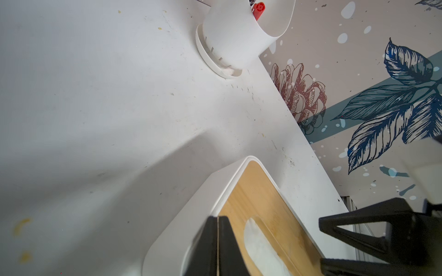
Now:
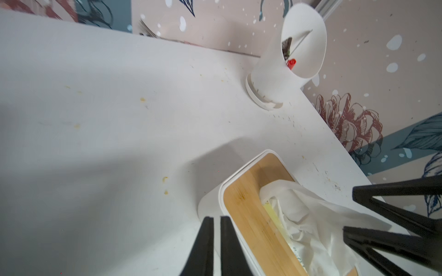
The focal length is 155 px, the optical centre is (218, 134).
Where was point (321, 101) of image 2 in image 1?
[275, 71]
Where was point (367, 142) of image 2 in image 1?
[313, 113]
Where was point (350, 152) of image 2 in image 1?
[298, 123]
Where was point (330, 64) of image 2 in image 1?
[288, 29]
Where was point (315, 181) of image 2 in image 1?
[274, 161]
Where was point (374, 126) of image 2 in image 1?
[320, 98]
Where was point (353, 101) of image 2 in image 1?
[305, 72]
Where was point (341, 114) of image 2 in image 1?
[293, 86]
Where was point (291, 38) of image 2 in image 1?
out of view
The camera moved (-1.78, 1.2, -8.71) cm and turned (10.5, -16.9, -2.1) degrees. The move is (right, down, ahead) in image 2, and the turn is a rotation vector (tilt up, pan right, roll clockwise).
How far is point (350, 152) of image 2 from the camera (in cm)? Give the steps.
Same point in image 1: (298, 123)
Lens distortion: small
With the camera's turn undone = (298, 123) rotated by (-10.5, 16.9, 2.1) degrees = (369, 157)
Disparity in x = 369 - 350 = 19 px
Pixels from centre = 369 - 218 = 151 px
Depth = (focal length * move right - pixels from centre * move ahead) / disparity = (155 * (-1.78) - 151 * (-8.71)) / 19 = (-275.9 - (-1315.21)) / 19 = 1039.31 / 19 = 54.7 cm
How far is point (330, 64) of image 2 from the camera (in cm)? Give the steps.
Same point in image 1: (288, 29)
Lens distortion: small, but non-square pixels can throw off triangulation
Depth by eye: about 55.6 cm
